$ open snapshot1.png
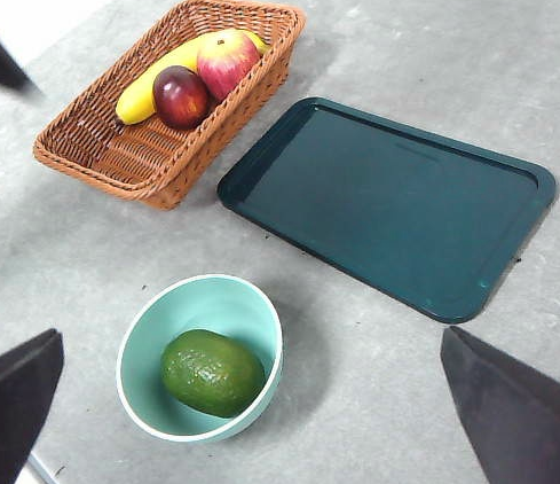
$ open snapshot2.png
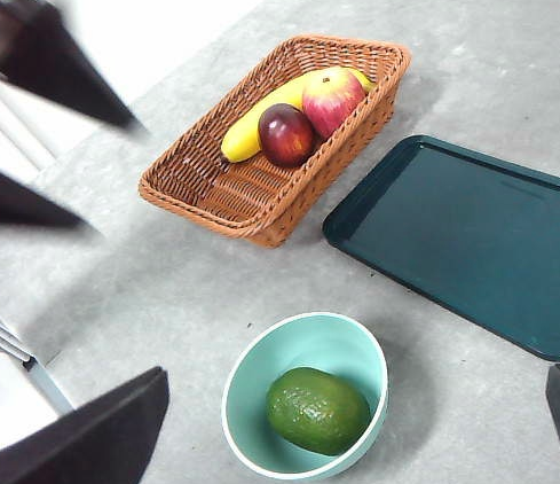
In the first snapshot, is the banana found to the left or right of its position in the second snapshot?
left

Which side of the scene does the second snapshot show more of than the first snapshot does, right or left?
left

